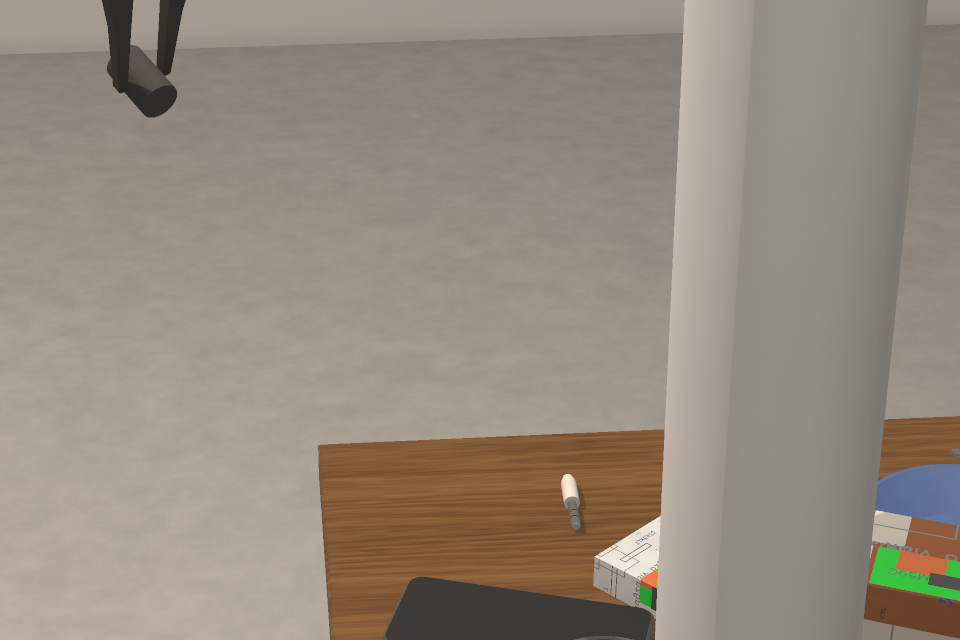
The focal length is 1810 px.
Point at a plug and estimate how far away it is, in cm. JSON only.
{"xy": [571, 499], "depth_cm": 124.0}
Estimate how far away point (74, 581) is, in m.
2.264
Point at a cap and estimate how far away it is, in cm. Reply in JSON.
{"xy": [147, 85], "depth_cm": 88.0}
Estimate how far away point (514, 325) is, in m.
2.924
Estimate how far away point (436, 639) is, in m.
1.095
